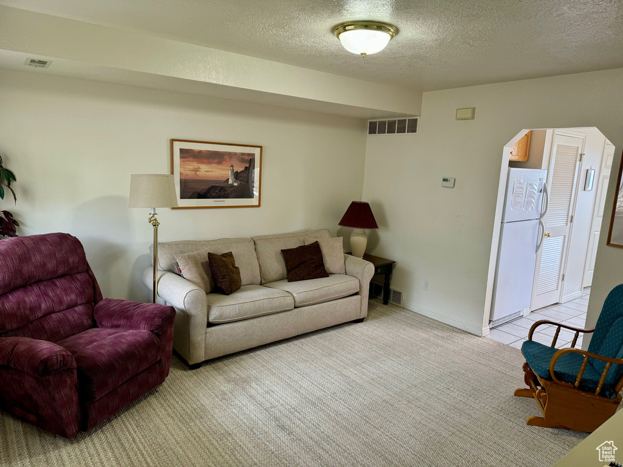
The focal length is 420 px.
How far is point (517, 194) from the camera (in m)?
4.309
